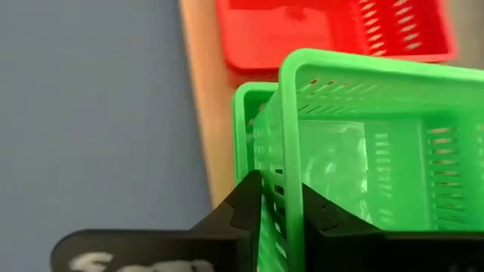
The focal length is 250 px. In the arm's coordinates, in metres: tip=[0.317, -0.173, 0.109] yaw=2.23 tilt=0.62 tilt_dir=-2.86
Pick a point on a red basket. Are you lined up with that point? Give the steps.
Red basket: at (392, 29)
Where the gripper would land, going straight down: (265, 179)
Offset right in the picture ≈ 0.123 m
Offset up in the picture ≈ 0.121 m
Picture right, in the arm's axes = (cos(yaw), sin(yaw)) = (cos(2.23), sin(2.23)) = (-0.612, 0.790)
Picture up, in the arm's axes = (-sin(yaw), cos(yaw)) = (-0.790, -0.612)
Move = offset right × picture right + offset up × picture up = 0.123 × (-0.612, 0.790) + 0.121 × (-0.790, -0.612) = (-0.171, 0.023) m
Goal = tip + move = (0.317, -0.173) + (-0.171, 0.023) = (0.146, -0.150) m
Distance to move = √((-0.171)² + 0.023²) = 0.173 m
Lined up (within 0.02 m)? 0.173 ≥ 0.02, so no
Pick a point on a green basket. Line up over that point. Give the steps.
Green basket: at (365, 131)
Where the gripper would land, going straight down: (265, 179)
Offset right in the picture ≈ 0.084 m
Offset up in the picture ≈ 0.033 m
Picture right, in the arm's axes = (cos(yaw), sin(yaw)) = (cos(2.23), sin(2.23)) = (-0.612, 0.790)
Picture up, in the arm's axes = (-sin(yaw), cos(yaw)) = (-0.790, -0.612)
Move = offset right × picture right + offset up × picture up = 0.084 × (-0.612, 0.790) + 0.033 × (-0.790, -0.612) = (-0.077, 0.046) m
Goal = tip + move = (0.317, -0.173) + (-0.077, 0.046) = (0.240, -0.127) m
Distance to move = √((-0.077)² + 0.046²) = 0.090 m
Lined up before moving (within 0.02 m)? 0.090 ≥ 0.02, so no
